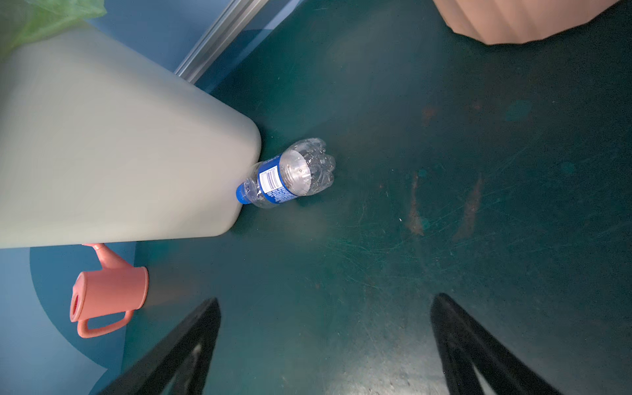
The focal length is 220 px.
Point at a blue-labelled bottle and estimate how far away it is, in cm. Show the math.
Location: (295, 174)
Endpoints: (274, 157), (296, 197)
Span in pixels = sqrt((296 - 274)**2 + (197 - 157)**2) = 46 px
Actual span ~ 5.2 cm
Distance from the camera = focal length * actual span / span in pixels = 220 * 5.2 / 46 = 24.9 cm
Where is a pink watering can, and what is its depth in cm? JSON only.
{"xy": [110, 290], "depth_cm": 49.2}
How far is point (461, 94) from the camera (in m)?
0.212
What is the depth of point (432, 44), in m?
0.237
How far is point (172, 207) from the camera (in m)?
0.282
